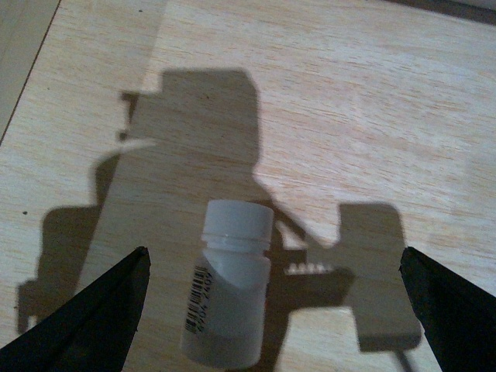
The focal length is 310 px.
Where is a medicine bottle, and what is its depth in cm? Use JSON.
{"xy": [227, 295], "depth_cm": 9.5}
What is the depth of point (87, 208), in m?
0.14
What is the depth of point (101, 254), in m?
0.13
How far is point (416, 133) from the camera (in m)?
0.14
